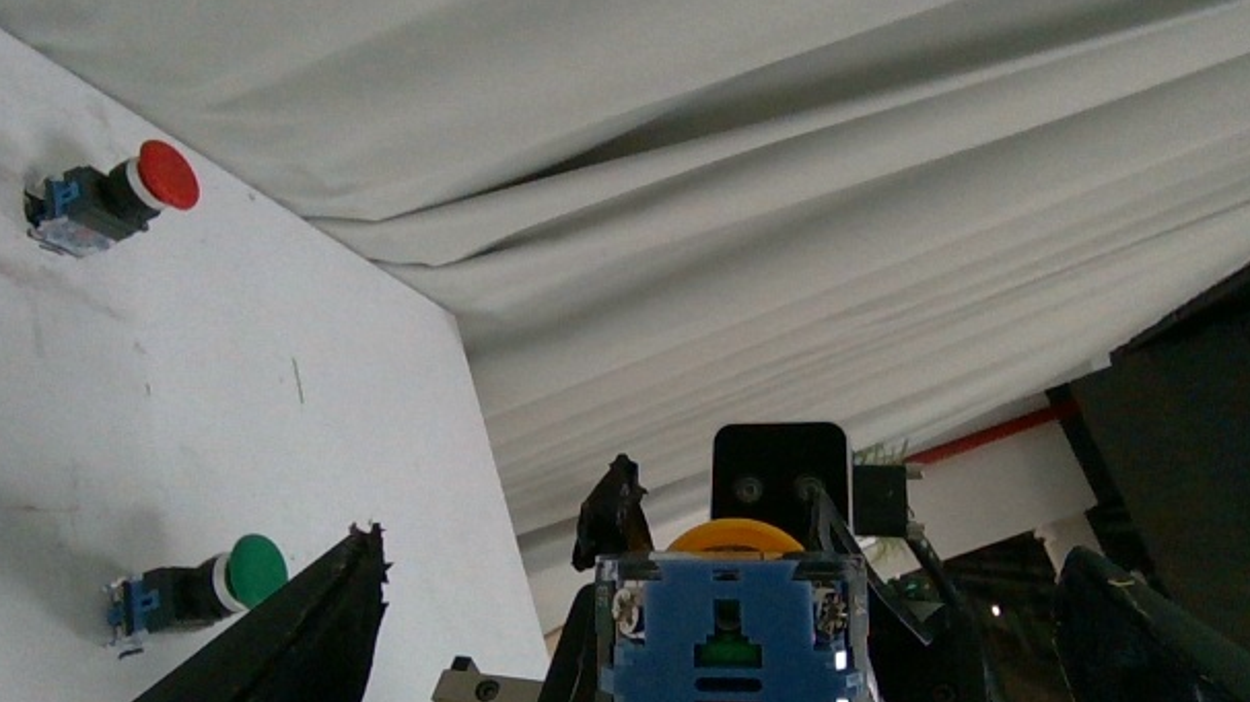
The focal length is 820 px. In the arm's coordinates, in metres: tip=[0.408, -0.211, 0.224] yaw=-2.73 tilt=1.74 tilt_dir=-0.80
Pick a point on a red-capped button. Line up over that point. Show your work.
Red-capped button: pixel (167, 173)
Going straight down, the gripper lands at: (676, 552)
Offset right in the image ≈ -0.173 m
Offset up in the image ≈ 0.338 m
Image right, in the arm's axes = (cos(yaw), sin(yaw)) = (cos(-2.73), sin(-2.73)) = (-0.916, -0.400)
Image up, in the arm's axes = (-sin(yaw), cos(yaw)) = (0.400, -0.916)
Move = offset right · image right + offset up · image up = -0.173 · (-0.916, -0.400) + 0.338 · (0.400, -0.916) = (0.294, -0.240) m
Target = tip + move = (0.408, -0.211) + (0.294, -0.240) = (0.702, -0.451) m
Distance to move = √(0.294² + (-0.240)²) = 0.380 m
Already lined up (within 0.02 m)? 0.380 ≥ 0.02, so no
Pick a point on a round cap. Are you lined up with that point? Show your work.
Round cap: pixel (258, 571)
Going straight down, the gripper lands at: (676, 552)
Offset right in the image ≈ 0.026 m (measured in the arm's xy plane; from this camera angle, the point appears left of the landing spot)
Offset up in the image ≈ 0.275 m (measured in the arm's xy plane; from this camera angle, the point appears below the landing spot)
Image right, in the arm's axes = (cos(yaw), sin(yaw)) = (cos(-2.73), sin(-2.73)) = (-0.916, -0.400)
Image up, in the arm's axes = (-sin(yaw), cos(yaw)) = (0.400, -0.916)
Move = offset right · image right + offset up · image up = 0.026 · (-0.916, -0.400) + 0.275 · (0.400, -0.916) = (0.086, -0.262) m
Target = tip + move = (0.408, -0.211) + (0.086, -0.262) = (0.494, -0.473) m
Distance to move = √(0.086² + (-0.262)²) = 0.276 m
Lined up (within 0.02 m)? 0.276 ≥ 0.02, so no
